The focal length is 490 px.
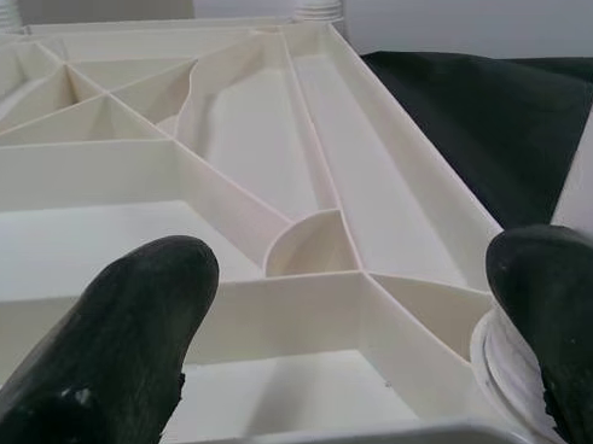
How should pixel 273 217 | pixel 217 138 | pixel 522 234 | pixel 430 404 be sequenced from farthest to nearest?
pixel 217 138, pixel 273 217, pixel 430 404, pixel 522 234

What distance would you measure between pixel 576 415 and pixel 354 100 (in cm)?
28.4

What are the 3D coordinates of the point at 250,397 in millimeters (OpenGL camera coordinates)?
(-12, -48, -135)

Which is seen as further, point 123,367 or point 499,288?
point 499,288

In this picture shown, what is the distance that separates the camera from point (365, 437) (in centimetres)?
8.9

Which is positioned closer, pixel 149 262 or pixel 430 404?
pixel 149 262

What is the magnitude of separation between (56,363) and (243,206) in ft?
0.379

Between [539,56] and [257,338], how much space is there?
1.229 feet

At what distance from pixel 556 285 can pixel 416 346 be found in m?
0.053

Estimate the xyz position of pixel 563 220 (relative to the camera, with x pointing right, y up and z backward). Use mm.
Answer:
(52, 0, -93)

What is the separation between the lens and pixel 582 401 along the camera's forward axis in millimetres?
69

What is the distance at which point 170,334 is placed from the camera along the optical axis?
7.8 centimetres

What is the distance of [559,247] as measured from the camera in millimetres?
78

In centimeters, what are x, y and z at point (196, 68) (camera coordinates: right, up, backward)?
(-7.2, 11.1, -34.8)

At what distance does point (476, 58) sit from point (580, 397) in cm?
39.2

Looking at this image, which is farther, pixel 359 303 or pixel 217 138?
pixel 217 138

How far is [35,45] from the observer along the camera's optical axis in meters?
0.383

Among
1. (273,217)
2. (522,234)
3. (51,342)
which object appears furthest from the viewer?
(273,217)

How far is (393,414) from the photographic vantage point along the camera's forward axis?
0.127 meters

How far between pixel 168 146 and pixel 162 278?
0.133 m

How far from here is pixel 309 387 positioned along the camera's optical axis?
138 millimetres

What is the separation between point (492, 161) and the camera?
0.790 ft

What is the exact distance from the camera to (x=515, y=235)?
88 mm
